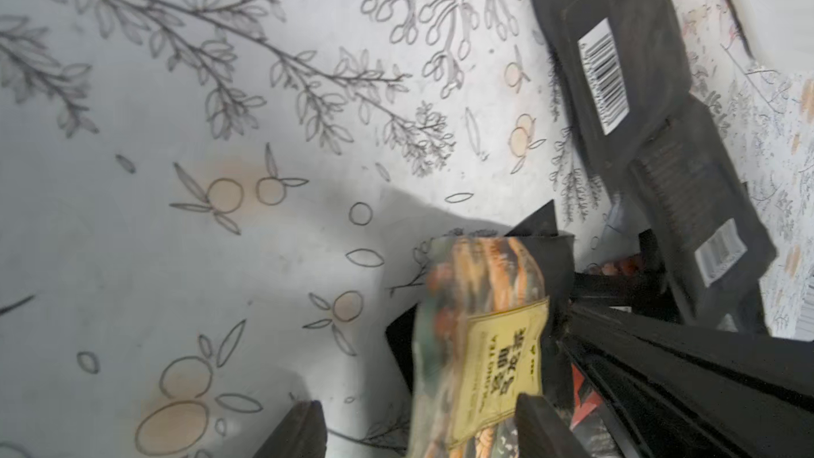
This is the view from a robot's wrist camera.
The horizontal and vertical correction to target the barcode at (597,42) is six centimetres to the right and seven centimetres up.
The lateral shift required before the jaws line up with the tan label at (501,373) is three centimetres to the right.
